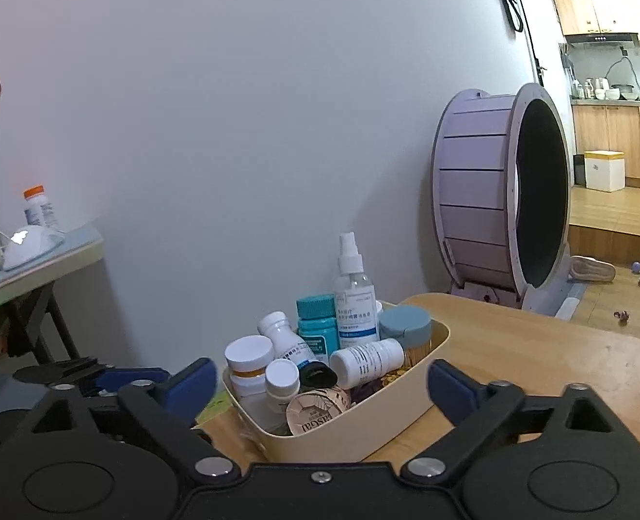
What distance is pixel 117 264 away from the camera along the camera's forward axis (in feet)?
2.341

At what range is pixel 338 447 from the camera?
0.242 metres

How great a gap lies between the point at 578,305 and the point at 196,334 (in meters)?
1.455

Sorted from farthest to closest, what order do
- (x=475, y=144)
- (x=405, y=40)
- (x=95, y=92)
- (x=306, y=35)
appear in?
(x=405, y=40)
(x=475, y=144)
(x=306, y=35)
(x=95, y=92)

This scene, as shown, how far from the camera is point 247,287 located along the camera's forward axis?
0.922m

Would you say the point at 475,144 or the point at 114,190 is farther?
the point at 475,144

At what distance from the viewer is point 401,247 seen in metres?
1.256

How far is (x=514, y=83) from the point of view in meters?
1.689

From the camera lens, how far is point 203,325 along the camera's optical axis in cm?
86.2

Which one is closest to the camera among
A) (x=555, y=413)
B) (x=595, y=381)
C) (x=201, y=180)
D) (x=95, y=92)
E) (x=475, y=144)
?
(x=555, y=413)

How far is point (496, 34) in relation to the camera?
5.051 feet

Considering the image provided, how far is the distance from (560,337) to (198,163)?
0.786m

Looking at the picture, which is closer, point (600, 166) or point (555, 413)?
point (555, 413)

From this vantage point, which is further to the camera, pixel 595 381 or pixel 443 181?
pixel 443 181

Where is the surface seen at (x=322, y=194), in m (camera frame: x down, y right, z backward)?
(-0.186, 0.006, -1.017)

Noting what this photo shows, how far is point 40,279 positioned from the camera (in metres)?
0.255

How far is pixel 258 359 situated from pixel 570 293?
158.6 cm

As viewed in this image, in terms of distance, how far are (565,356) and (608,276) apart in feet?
4.936

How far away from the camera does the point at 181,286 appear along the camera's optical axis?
0.814m

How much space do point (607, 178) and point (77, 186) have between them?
3.310 metres

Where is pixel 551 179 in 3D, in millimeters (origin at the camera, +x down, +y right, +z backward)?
(-385, 1065, -1397)

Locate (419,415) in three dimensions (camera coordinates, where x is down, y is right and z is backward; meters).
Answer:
(0.141, 0.090, -0.299)

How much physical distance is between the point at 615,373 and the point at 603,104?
132.51 inches
